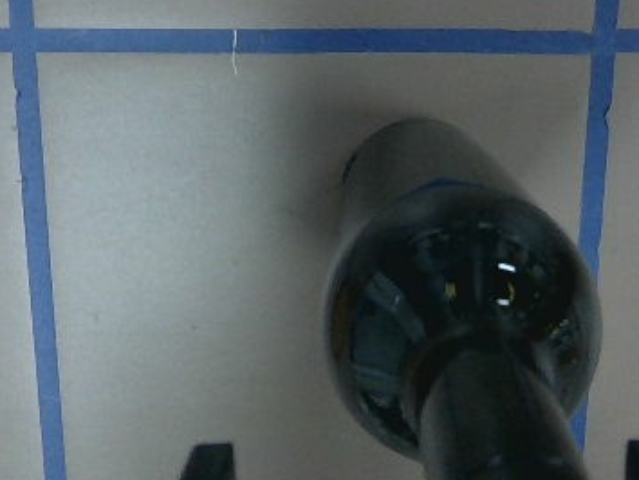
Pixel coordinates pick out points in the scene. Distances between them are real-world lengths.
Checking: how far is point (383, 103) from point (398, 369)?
180 mm.
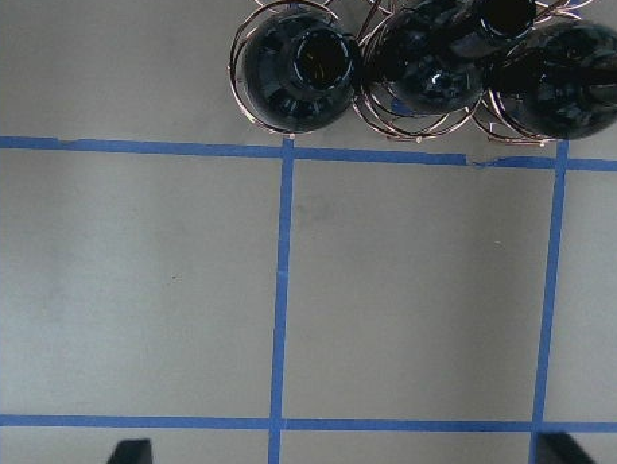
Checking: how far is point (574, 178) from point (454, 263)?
128 mm.
